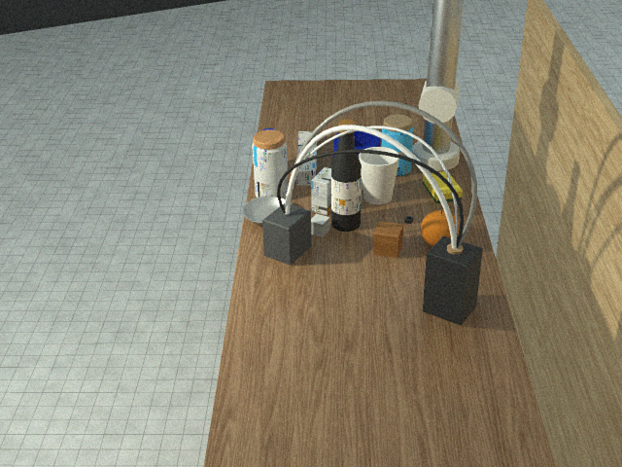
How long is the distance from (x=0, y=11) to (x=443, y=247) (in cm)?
393.4

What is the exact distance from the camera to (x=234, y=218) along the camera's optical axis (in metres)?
3.04

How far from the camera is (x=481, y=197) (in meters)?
3.13

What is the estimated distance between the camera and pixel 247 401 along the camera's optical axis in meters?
1.32

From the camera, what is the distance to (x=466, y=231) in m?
1.42

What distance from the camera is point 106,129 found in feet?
12.04

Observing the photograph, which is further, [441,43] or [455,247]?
[441,43]

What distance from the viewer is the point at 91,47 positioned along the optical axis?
4.51m

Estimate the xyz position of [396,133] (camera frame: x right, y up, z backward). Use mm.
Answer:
(187, 219, -1850)

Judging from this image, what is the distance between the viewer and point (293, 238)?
160.6 centimetres

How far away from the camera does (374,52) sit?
437.6cm

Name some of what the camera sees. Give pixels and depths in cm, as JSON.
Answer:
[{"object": "jar", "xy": [269, 162], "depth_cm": 176.5}, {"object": "cube", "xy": [388, 239], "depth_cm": 162.6}]

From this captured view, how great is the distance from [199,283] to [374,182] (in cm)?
109.5

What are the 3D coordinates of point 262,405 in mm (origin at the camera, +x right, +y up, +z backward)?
(-75, -268, -1316)

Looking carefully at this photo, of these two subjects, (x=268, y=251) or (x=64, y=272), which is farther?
(x=64, y=272)

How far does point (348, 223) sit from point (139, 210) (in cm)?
155.6

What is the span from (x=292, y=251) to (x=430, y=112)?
48.8cm

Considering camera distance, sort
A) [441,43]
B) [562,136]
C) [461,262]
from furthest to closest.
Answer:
[562,136] → [441,43] → [461,262]
